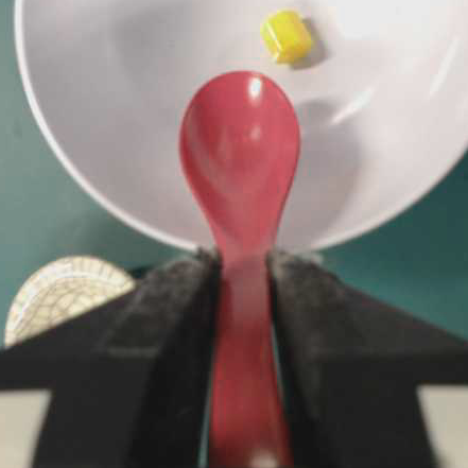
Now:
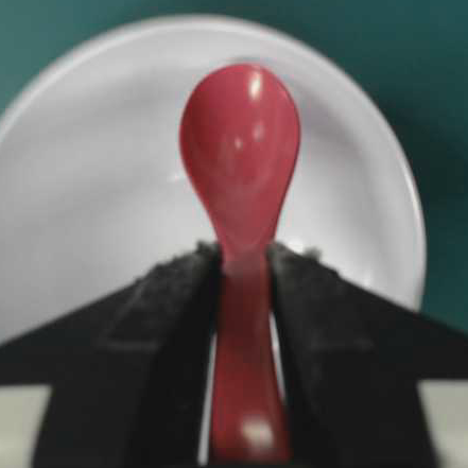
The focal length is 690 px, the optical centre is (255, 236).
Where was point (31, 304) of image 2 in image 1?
[93, 55]
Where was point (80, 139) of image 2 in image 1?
out of view
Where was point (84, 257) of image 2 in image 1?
[147, 15]
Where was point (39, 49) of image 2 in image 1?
out of view
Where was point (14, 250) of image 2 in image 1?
out of view
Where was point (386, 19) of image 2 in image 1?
out of view
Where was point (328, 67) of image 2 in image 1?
out of view
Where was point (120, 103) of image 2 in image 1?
out of view
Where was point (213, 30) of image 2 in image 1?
out of view
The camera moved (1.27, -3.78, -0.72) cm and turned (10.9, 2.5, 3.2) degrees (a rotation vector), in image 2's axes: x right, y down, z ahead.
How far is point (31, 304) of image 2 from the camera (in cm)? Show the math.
In image 1: (93, 55)
Lens distortion: small
Without the rotation = (93, 55) rotated by (-10.9, -2.5, -3.2) degrees = (60, 199)
Shift in y = 199 - 304 = -105 px
Pixels from centre = 199 - 236 = -37 px
Depth = (focal length * move down - pixels from centre * move ahead) / shift = (690 * (-3.78) - (-37) * (-0.72)) / (-105) = (-2608.2 - 26.64) / (-105) = -2634.84 / (-105) = 25.1 cm
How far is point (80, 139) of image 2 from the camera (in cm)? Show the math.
In image 1: out of view, so can't triangulate
Estimated depth ~ 25.9 cm
